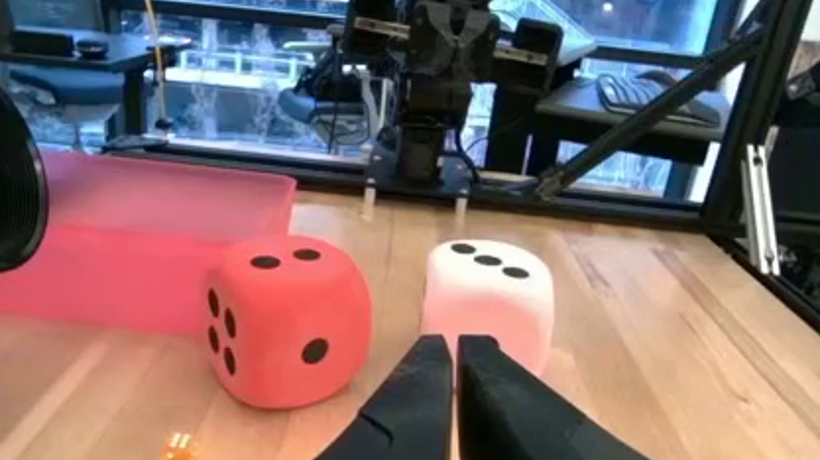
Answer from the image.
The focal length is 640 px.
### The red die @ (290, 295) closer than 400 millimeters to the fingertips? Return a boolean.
True

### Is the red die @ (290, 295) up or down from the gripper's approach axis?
Down

